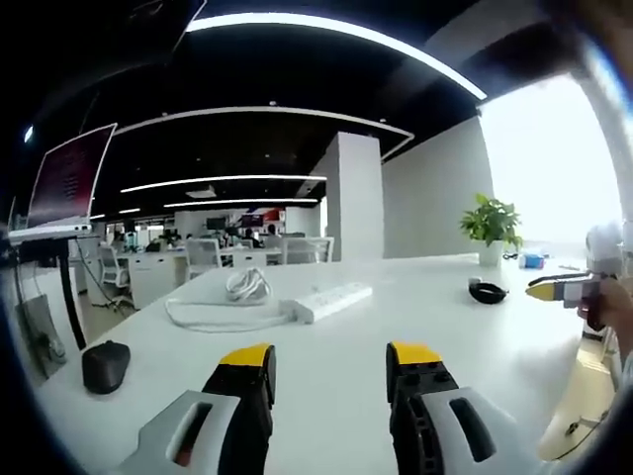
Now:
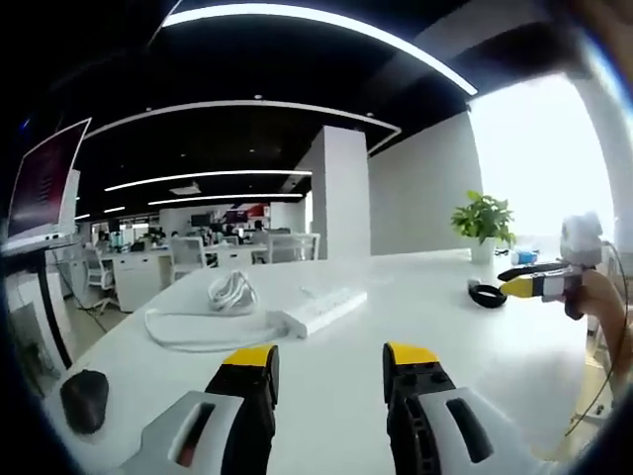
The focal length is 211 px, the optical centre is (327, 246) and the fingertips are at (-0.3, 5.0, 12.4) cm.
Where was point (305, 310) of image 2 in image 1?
[313, 299]
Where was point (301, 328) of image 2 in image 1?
[309, 315]
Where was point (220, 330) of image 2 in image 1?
[235, 315]
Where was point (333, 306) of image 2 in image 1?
[339, 298]
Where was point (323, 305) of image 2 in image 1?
[329, 296]
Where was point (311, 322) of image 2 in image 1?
[318, 309]
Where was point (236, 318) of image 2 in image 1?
[251, 307]
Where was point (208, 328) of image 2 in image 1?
[224, 314]
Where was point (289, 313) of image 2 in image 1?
[299, 301]
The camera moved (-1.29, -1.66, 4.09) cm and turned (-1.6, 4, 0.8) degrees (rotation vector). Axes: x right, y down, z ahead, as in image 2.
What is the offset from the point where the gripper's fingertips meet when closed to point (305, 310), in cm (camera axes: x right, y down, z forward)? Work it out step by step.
In image 1: (313, 299)
Lens distortion: small
With the camera's turn undone = (313, 299) rotated by (1.6, -4, -0.8) degrees = (299, 293)
Shift in y = 293 − 310 = -17 px
Pixels from centre = 293 − 246 = 47 px
Depth = (focal length × move down − pixels from centre × move ahead) / shift = (211 × (-1.66) − 47 × 4.09) / (-17) = (-350.26 − 192.23) / (-17) = -542.49 / (-17) = 31.9 cm
Right of the camera ≈ -3.5 cm
Down from the camera ≈ 10.1 cm
Offset = (right, down, depth) − fingertips = (-3.5, 10.1, 31.9) − (-0.3, 5.0, 12.4) = (-3.2, 5.1, 19.5) cm
Between the fingers? no
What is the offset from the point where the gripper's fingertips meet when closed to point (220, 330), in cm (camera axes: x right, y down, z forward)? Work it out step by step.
In image 1: (235, 315)
Lens distortion: too large to triangulate
Estimated depth ≈ 28.1 cm
Right of the camera ≈ -16.9 cm
Down from the camera ≈ 13.1 cm
Offset = (right, down, depth) − fingertips = (-16.9, 13.1, 28.1) − (-0.3, 5.0, 12.4) = (-16.6, 8.1, 15.7) cm
Between the fingers? no
